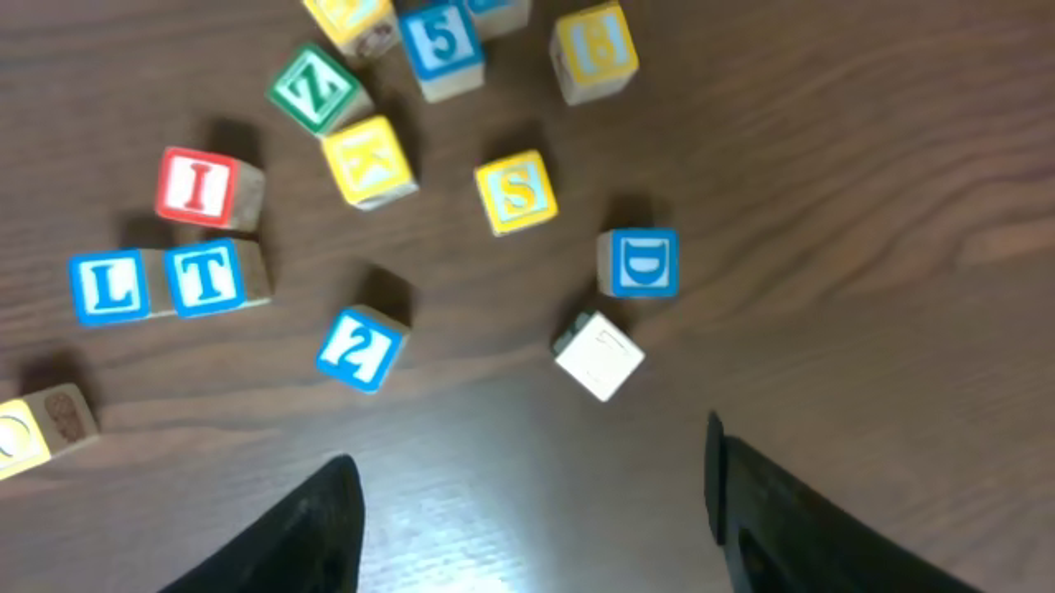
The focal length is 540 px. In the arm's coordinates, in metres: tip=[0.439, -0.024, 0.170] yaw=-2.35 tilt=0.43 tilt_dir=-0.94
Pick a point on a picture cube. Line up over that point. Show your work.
Picture cube: at (356, 356)
Where the gripper would land: (497, 360)
Gap right in the image ~ -0.063 m
Gap up in the image ~ 0.005 m
Image right, in the arm's axes = (cos(yaw), sin(yaw)) = (cos(-2.35), sin(-2.35)) = (-0.703, -0.711)
Image up, in the arm's axes = (-sin(yaw), cos(yaw)) = (0.711, -0.703)
Move = gap right * image right + gap up * image up = -0.063 * (-0.703, -0.711) + 0.005 * (0.711, -0.703) = (0.048, 0.041) m
Target = tip + move = (0.439, -0.024) + (0.048, 0.041) = (0.487, 0.017) m
Length of the move = sqrt(0.048**2 + 0.041**2) = 0.063 m
Lined up before the move (within 0.02 m)? 0.063 >= 0.02, so no
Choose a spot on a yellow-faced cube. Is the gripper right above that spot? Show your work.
Yellow-faced cube: at (518, 198)
Where the gripper would land: (497, 360)
Gap right in the image ~ 0.008 m
Gap up in the image ~ 0.077 m
Image right, in the arm's axes = (cos(yaw), sin(yaw)) = (cos(-2.35), sin(-2.35)) = (-0.703, -0.711)
Image up, in the arm's axes = (-sin(yaw), cos(yaw)) = (0.711, -0.703)
Move = gap right * image right + gap up * image up = 0.008 * (-0.703, -0.711) + 0.077 * (0.711, -0.703) = (0.049, -0.060) m
Target = tip + move = (0.439, -0.024) + (0.049, -0.060) = (0.488, -0.084) m
Length of the move = sqrt(0.049**2 + (-0.060)**2) = 0.077 m
Lined up (within 0.02 m)? 0.077 >= 0.02, so no
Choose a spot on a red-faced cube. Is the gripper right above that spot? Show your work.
Red-faced cube: at (210, 186)
Where the gripper would land: (497, 360)
Gap right in the image ~ -0.125 m
Gap up in the image ~ 0.079 m
Image right, in the arm's axes = (cos(yaw), sin(yaw)) = (cos(-2.35), sin(-2.35)) = (-0.703, -0.711)
Image up, in the arm's axes = (-sin(yaw), cos(yaw)) = (0.711, -0.703)
Move = gap right * image right + gap up * image up = -0.125 * (-0.703, -0.711) + 0.079 * (0.711, -0.703) = (0.144, 0.033) m
Target = tip + move = (0.439, -0.024) + (0.144, 0.033) = (0.583, 0.009) m
Length of the move = sqrt(0.144**2 + 0.033**2) = 0.148 m
Lined up (within 0.02 m)? 0.148 >= 0.02, so no
